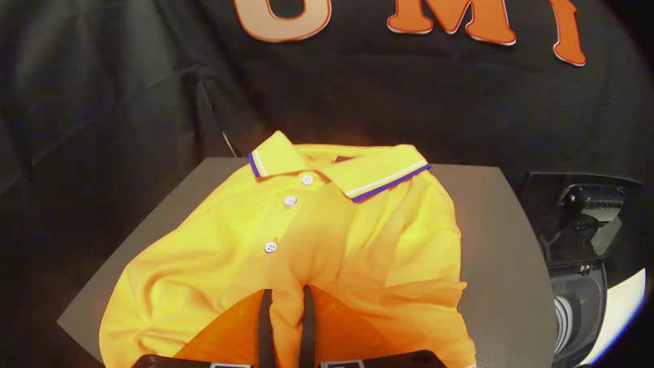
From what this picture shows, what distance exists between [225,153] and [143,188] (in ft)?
1.214

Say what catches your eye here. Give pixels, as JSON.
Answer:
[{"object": "grey board", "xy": [500, 268]}, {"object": "orange polo shirt", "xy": [329, 243]}, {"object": "washing machine", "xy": [582, 276]}]

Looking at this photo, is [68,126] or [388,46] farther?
[388,46]

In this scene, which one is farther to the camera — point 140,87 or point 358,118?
point 358,118

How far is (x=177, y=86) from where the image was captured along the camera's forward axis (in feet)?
2.247

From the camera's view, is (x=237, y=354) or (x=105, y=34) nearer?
(x=237, y=354)

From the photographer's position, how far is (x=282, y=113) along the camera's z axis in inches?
33.82

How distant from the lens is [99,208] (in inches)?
20.02

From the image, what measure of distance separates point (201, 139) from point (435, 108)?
783mm

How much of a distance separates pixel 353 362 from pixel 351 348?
1.6 cm

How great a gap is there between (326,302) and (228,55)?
887 millimetres

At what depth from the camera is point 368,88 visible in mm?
731

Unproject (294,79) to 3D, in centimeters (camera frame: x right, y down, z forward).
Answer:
(-9.3, -37.4, 75.8)

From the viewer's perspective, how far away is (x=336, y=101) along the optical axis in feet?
2.576

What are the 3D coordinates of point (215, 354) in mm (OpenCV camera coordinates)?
(-37, 72, 69)

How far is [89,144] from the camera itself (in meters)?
0.452

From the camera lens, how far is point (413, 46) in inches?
23.74

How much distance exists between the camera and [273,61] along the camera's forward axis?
2.380 feet
